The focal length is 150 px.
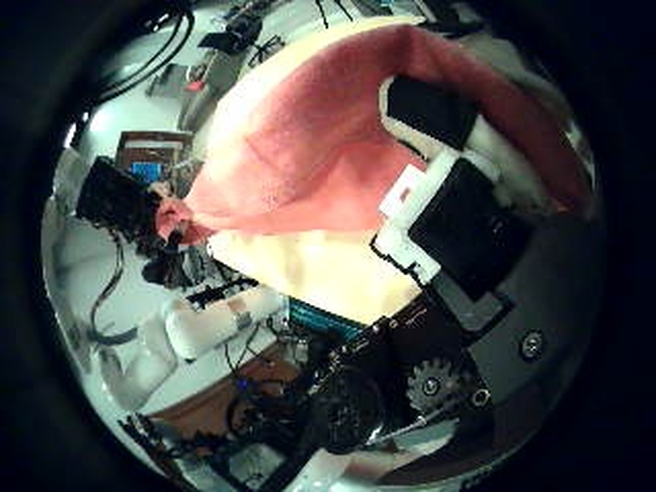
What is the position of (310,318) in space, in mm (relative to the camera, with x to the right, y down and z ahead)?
(-33, 218, 407)

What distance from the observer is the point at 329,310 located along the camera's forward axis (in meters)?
0.309

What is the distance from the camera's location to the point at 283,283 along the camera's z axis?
0.371m

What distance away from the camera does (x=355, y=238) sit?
0.844 ft

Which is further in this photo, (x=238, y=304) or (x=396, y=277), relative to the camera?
(x=238, y=304)

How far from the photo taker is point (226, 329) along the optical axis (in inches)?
11.52

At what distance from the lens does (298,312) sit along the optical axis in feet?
1.401

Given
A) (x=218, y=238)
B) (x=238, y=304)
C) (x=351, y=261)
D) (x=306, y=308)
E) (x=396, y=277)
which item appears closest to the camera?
(x=396, y=277)

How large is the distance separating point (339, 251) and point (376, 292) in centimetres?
9.7

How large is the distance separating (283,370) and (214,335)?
4.913 ft

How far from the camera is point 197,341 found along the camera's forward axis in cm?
22.8

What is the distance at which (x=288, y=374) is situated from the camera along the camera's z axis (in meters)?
1.241

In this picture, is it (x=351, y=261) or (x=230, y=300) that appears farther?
(x=230, y=300)

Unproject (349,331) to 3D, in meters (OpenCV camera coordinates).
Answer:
(0.068, 0.221, 0.346)

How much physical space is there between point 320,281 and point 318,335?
211 millimetres

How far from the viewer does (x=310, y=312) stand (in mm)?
403

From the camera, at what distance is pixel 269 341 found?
155.2cm

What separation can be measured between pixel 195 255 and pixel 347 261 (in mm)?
2059

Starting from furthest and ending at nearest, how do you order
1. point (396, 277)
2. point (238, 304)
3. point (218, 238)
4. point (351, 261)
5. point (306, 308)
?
point (218, 238)
point (306, 308)
point (238, 304)
point (351, 261)
point (396, 277)

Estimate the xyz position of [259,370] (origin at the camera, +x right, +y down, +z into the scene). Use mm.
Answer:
(-616, 1259, 1161)

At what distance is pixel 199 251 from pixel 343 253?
108.08 inches

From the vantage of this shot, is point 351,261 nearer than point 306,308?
Yes

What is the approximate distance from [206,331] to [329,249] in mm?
325
